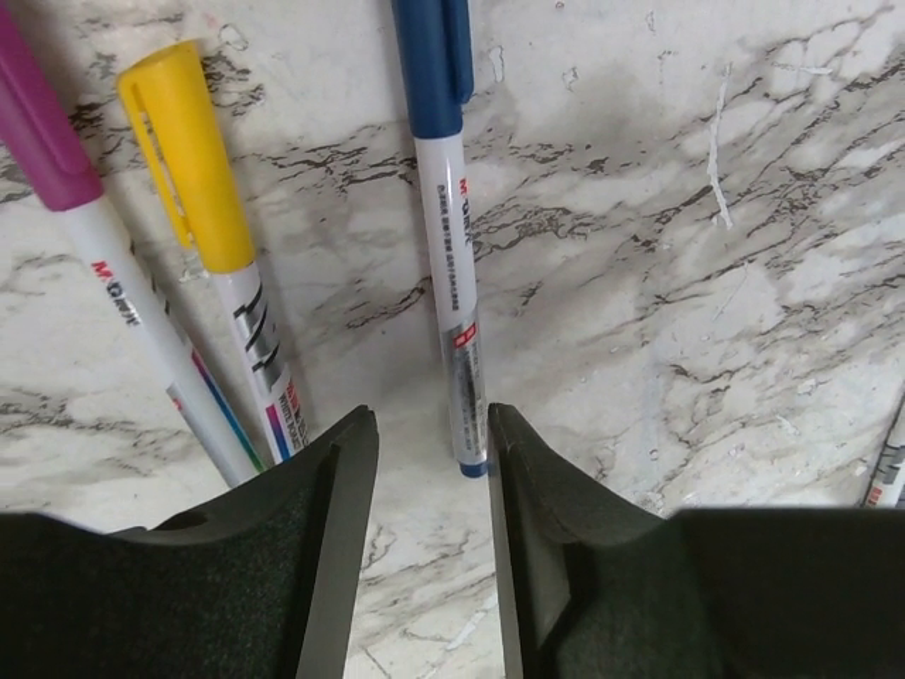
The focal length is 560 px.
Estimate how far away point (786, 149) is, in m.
0.144
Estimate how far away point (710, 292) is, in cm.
16.3
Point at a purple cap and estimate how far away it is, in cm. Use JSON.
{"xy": [38, 137], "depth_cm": 9.4}
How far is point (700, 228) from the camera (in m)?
0.151
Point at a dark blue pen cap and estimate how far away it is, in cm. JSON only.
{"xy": [431, 27], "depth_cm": 10.0}
